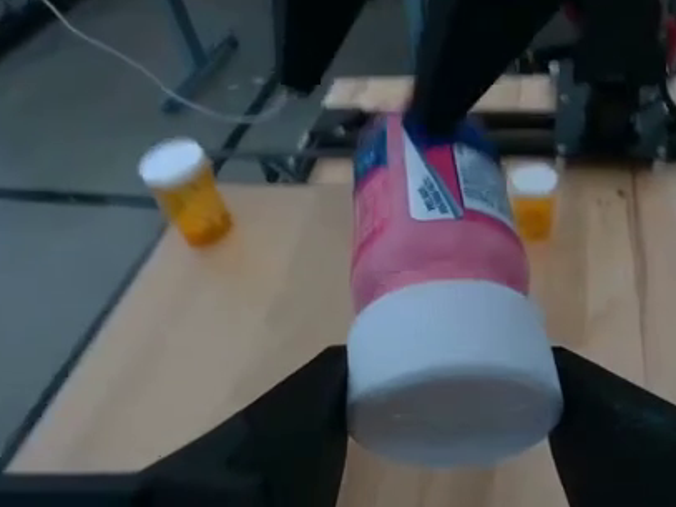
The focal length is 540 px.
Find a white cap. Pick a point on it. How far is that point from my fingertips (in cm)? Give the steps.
Where the fingertips would meet: at (453, 377), depth ≈ 11.0 cm
White cap: at (454, 378), depth ≈ 8.7 cm
Ahead = object depth - fingertip depth = 8.7 - 11.0 = -2.3 cm
Right of the fingertips ≈ -0.2 cm
Down from the fingertips ≈ -0.4 cm
Total distance = sqrt(ahead^2 + right^2 + down^2) = sqrt((-2.3)^2 + (-0.2)^2 + (-0.4)^2) = 2.3 cm
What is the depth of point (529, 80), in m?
0.766
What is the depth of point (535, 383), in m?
0.088
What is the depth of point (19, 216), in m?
2.164
